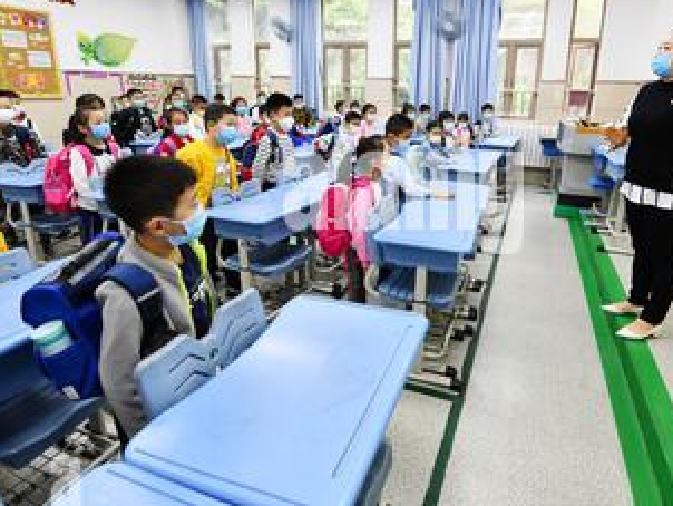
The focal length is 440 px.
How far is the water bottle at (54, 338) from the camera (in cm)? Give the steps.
Opposite edges: (34, 347), (68, 331)
Actual span ~ 8.6 cm
Span in the image = sqrt((68 - 34)**2 + (347 - 331)**2) = 38 px
Depth = focal length * actual span / span in the image = 440 * 8.6 / 38 = 99.6 cm
